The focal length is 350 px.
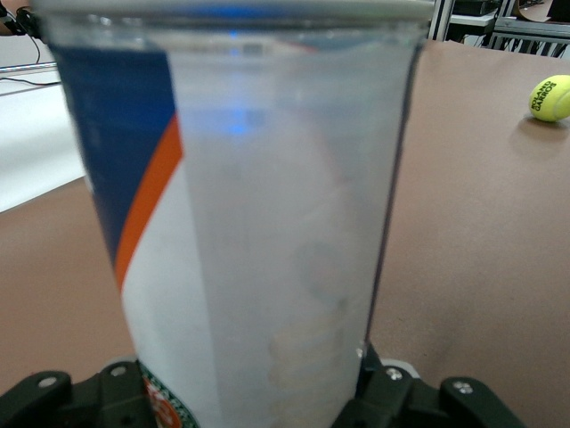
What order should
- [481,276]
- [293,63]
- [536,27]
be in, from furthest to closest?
1. [536,27]
2. [481,276]
3. [293,63]

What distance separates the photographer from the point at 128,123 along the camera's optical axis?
0.07 metres

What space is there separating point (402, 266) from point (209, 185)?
0.856 feet

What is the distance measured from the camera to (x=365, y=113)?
72 millimetres

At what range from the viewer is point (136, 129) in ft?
0.22

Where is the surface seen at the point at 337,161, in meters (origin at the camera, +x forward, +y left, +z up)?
(0.073, -0.011, 0.012)

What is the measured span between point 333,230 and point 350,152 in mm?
18

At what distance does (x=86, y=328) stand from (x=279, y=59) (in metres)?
0.26

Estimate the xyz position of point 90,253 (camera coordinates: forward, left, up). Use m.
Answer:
(0.314, 0.181, -0.033)

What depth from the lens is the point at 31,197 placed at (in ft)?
1.28

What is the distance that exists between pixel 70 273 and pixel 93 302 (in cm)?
4.6

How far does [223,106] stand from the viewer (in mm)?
63

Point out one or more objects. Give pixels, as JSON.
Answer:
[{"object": "clear ball can", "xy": [240, 205]}]

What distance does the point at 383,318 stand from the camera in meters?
0.26

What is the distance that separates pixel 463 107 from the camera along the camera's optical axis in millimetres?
595

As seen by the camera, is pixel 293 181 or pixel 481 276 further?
pixel 481 276

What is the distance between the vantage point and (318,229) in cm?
7.8

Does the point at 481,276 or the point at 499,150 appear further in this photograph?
the point at 499,150
